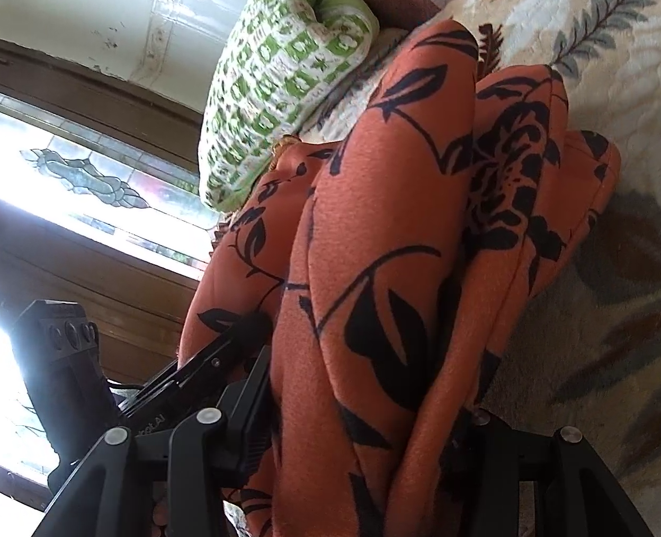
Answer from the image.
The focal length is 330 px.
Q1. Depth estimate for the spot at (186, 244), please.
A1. Its depth is about 105.6 cm.

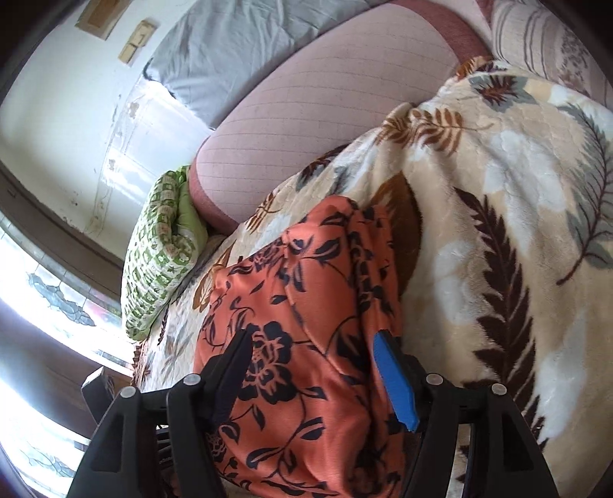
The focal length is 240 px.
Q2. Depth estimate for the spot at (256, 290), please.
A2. Its depth is about 22.3 cm.

